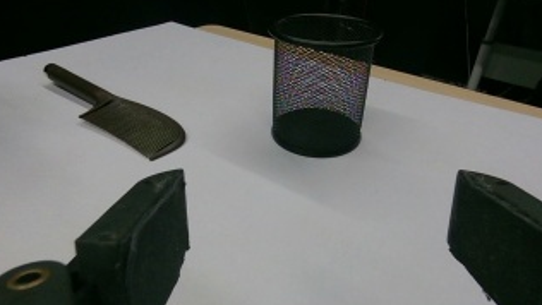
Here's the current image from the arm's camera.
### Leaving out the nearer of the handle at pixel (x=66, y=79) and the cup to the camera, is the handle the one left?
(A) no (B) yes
(B) yes

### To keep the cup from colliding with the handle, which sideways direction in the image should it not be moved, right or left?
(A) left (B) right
(A) left

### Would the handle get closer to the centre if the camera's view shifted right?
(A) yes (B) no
(B) no

